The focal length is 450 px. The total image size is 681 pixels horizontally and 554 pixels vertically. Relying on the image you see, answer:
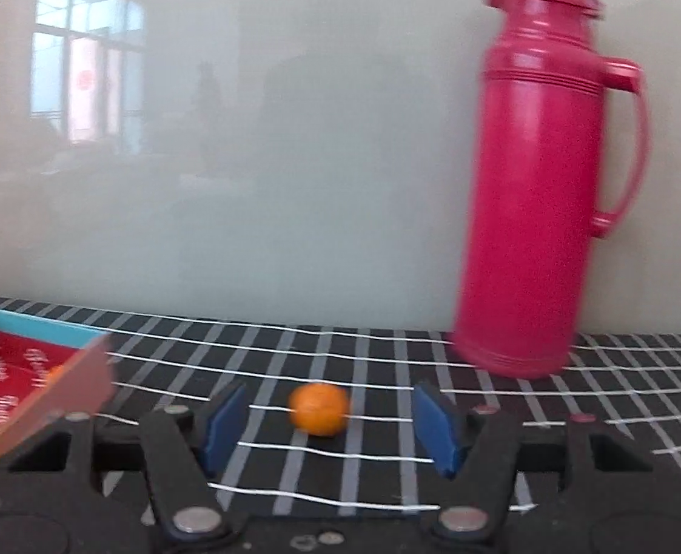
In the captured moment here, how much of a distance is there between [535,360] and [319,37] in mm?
389

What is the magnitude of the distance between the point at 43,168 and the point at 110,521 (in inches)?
22.99

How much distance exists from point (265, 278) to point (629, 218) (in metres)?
0.442

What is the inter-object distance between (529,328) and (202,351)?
1.018 feet

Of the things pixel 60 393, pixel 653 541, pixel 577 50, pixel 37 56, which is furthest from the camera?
pixel 37 56

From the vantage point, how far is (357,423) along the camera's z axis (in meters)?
0.333

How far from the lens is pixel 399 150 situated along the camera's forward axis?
459 mm

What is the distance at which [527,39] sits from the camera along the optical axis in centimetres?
33.0

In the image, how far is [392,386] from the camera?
0.383 meters

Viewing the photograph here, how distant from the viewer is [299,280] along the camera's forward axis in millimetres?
507

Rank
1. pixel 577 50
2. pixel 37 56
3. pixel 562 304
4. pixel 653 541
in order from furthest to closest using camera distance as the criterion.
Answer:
pixel 37 56
pixel 562 304
pixel 577 50
pixel 653 541

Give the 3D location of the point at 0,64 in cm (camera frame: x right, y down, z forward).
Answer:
(-46.6, -29.6, 43.9)

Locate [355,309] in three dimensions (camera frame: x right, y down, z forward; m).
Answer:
(0.017, 0.037, 0.512)

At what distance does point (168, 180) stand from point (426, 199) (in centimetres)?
28.8

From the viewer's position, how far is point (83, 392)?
0.937ft

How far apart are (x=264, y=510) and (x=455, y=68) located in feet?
1.433

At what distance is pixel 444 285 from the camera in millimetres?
498

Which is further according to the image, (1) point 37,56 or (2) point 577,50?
(1) point 37,56

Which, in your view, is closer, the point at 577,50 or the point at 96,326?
the point at 577,50

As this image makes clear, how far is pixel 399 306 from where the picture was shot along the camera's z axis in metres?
0.508

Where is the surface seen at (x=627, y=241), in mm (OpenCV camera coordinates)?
(349, -45, 469)

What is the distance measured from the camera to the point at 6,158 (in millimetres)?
479

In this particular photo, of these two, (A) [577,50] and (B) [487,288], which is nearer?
(A) [577,50]
